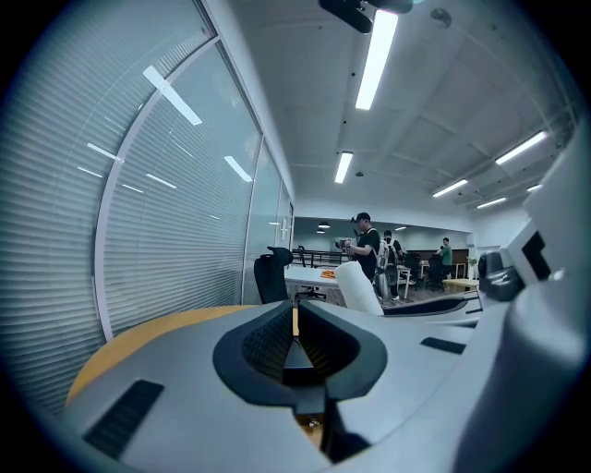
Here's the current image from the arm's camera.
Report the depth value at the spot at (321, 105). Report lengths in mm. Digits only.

2085

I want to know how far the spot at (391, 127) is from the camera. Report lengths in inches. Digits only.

92

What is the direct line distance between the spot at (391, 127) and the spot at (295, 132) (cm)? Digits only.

221

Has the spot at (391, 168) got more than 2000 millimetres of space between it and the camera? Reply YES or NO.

YES.

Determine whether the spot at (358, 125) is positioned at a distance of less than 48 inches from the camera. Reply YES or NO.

NO.

